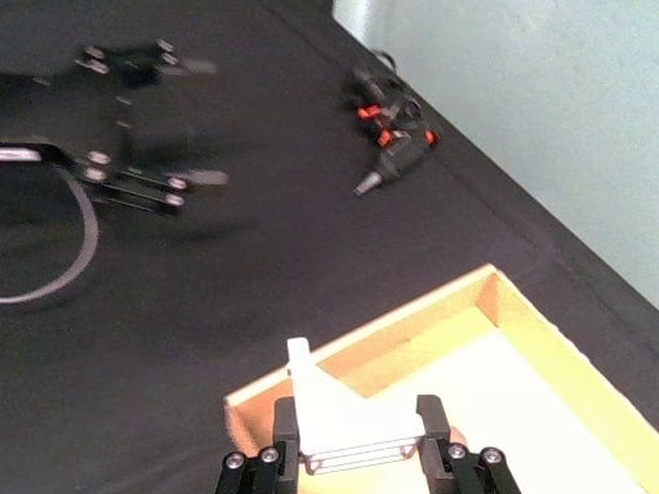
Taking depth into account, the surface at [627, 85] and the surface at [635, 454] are 50.1 centimetres apart.
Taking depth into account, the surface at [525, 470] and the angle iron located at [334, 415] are 20.8 centimetres apart.
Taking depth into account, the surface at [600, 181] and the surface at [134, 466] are 68.4 centimetres apart.
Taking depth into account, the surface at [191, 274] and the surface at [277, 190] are 10.9 centimetres apart.
